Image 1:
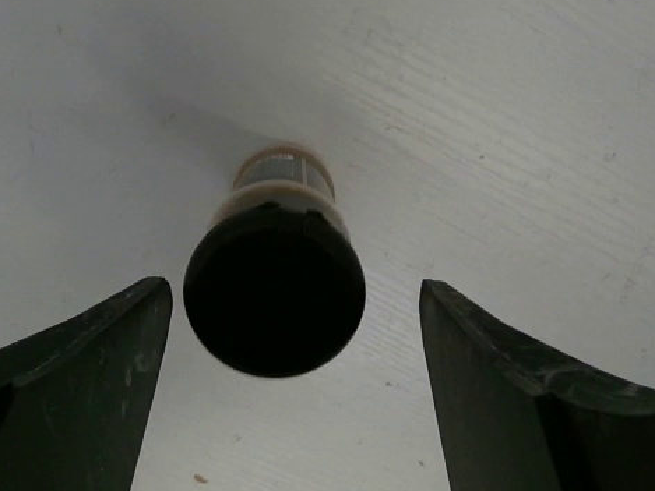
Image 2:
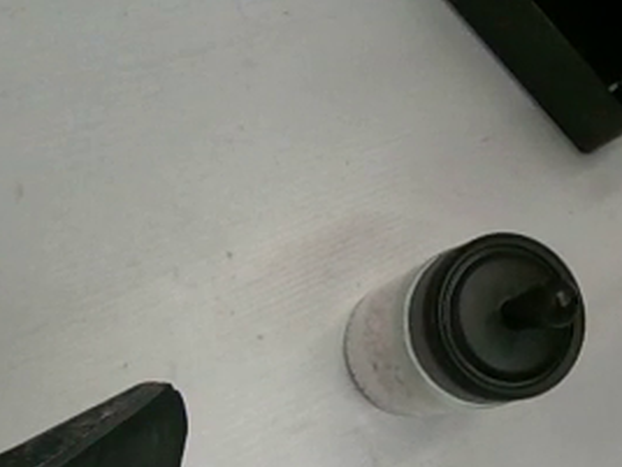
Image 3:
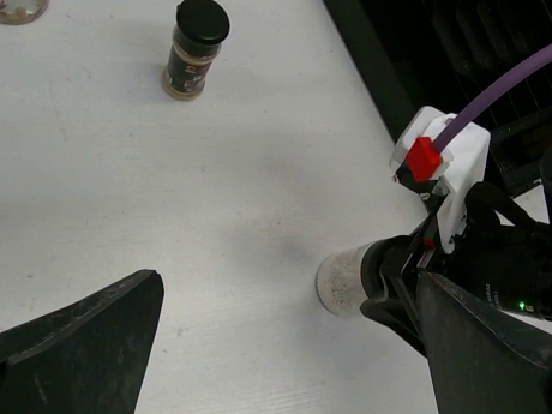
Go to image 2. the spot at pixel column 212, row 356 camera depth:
40cm.
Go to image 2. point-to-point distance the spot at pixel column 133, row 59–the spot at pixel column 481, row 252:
19cm.
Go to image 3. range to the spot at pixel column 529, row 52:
63cm.
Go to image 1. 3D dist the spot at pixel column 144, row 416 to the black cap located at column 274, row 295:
5cm.
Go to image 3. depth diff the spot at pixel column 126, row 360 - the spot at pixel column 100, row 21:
-33cm.
